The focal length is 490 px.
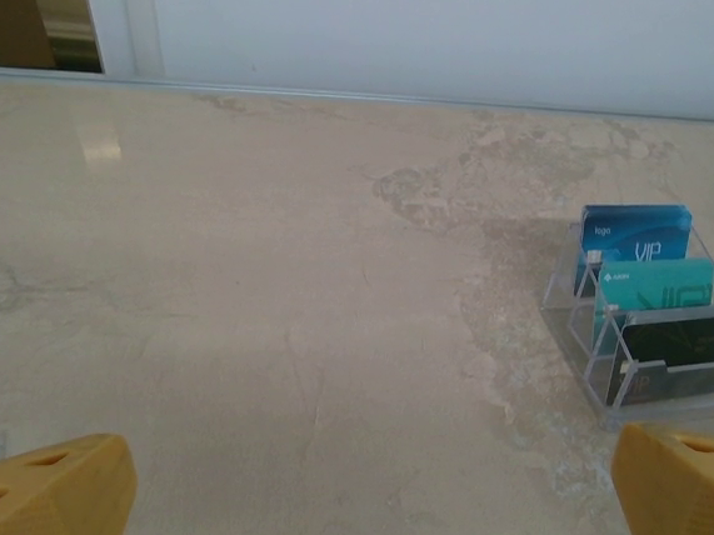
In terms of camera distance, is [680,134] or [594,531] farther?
[680,134]

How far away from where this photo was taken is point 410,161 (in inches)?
17.95

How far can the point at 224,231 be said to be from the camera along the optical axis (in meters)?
0.358

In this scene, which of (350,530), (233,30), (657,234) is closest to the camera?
(350,530)

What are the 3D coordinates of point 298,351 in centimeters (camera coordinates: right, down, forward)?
(-3.6, 5.2, 29.9)

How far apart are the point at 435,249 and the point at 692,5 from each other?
51.3cm

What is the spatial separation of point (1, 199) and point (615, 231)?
0.426 m

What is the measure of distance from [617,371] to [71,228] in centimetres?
36.9

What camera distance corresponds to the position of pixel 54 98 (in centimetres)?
44.1

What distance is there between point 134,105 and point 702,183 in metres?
0.582

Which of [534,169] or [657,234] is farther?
[534,169]

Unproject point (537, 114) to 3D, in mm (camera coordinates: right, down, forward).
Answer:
(209, -178, 561)

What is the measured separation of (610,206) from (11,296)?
38.3cm

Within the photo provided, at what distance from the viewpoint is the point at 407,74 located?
0.605 meters

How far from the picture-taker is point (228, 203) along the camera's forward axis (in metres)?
0.381

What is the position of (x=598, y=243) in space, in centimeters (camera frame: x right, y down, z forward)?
(15.8, -1.6, 31.6)

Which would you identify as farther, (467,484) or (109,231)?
(109,231)

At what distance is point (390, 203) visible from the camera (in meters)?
0.409

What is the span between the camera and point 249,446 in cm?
25.5

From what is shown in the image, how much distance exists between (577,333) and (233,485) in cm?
23.1

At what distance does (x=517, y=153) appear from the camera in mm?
495

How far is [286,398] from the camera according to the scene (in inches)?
10.90

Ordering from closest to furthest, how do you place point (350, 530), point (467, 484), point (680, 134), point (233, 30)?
point (350, 530) < point (467, 484) < point (233, 30) < point (680, 134)
